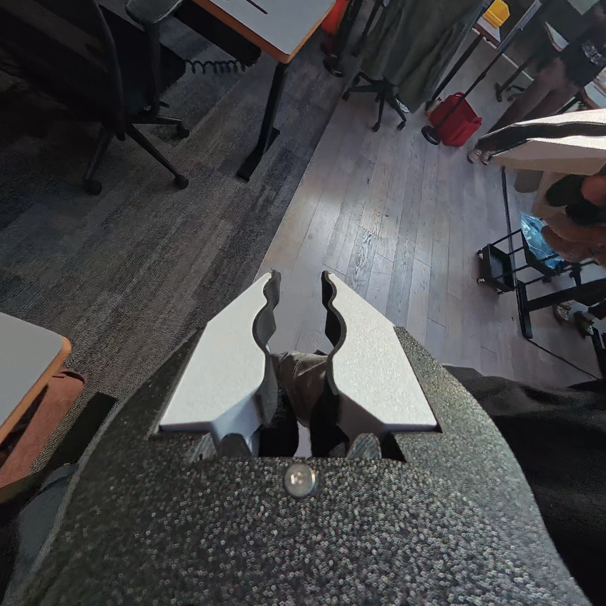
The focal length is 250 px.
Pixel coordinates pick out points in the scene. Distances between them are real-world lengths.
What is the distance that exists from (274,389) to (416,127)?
344.1 centimetres

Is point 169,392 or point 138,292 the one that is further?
point 138,292

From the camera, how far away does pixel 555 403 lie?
0.783ft

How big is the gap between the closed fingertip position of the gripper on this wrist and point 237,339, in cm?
7.3

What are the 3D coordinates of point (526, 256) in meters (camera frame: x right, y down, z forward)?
(1.606, -0.337, 1.829)

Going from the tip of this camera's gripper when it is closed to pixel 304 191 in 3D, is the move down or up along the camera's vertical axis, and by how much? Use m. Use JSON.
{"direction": "up", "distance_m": 0.749}

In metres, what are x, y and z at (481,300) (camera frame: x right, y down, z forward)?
(1.451, -0.019, 2.063)

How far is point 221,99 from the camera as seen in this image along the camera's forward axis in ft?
5.783

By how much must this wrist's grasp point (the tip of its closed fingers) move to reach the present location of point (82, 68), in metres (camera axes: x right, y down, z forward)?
(-0.742, -0.775, 0.703)

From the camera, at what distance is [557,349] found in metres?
2.213

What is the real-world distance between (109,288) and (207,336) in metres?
1.300

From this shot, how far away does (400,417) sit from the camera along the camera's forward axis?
6.5 centimetres

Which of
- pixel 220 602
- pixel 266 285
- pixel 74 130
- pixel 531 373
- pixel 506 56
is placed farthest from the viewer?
pixel 506 56

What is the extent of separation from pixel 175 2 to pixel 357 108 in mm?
1996

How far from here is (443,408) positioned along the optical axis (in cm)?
6.7

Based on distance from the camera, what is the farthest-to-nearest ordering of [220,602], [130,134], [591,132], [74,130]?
[74,130]
[130,134]
[591,132]
[220,602]

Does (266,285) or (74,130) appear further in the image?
(74,130)

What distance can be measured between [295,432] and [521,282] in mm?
2866

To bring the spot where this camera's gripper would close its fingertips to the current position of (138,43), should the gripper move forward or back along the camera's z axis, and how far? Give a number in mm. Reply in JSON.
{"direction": "forward", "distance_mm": 898}

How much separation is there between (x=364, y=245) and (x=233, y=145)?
1.087 meters

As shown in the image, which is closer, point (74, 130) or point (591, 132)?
point (591, 132)

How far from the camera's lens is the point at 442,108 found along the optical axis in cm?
271.8

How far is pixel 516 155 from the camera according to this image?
0.608 ft

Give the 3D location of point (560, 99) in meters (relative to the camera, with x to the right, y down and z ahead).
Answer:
(1.511, -1.194, 1.495)

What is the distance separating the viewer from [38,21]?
30.74 inches

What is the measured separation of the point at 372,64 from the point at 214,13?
1.555 meters

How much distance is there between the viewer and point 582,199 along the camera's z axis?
0.195 meters
